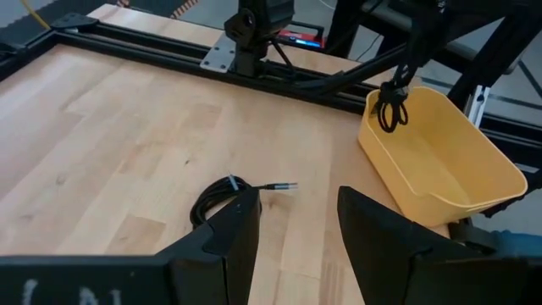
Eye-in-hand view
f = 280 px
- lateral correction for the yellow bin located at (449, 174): right
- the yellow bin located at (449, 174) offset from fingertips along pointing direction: 287 millimeters
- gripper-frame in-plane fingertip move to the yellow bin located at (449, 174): right by 259 millimeters, then down by 116 millimeters
